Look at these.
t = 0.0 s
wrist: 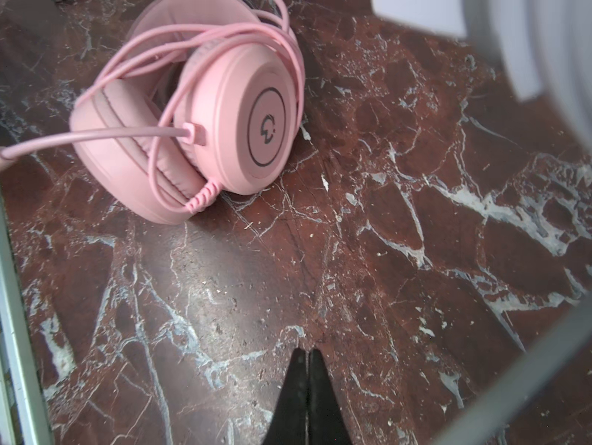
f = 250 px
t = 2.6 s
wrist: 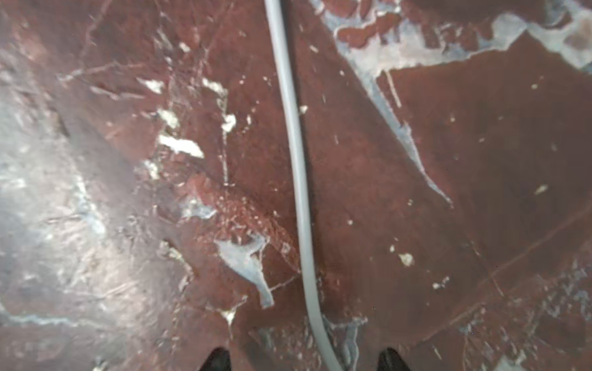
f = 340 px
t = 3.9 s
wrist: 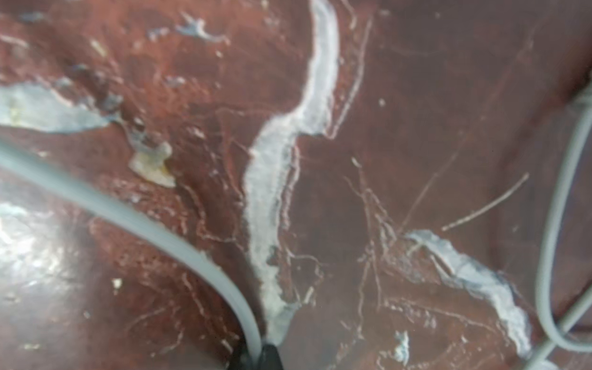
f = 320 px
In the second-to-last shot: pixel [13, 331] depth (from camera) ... 101 mm
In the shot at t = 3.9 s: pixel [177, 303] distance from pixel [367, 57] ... 76 mm
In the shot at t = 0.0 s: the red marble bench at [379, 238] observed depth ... 216 mm
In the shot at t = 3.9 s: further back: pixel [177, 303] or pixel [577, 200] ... pixel [577, 200]
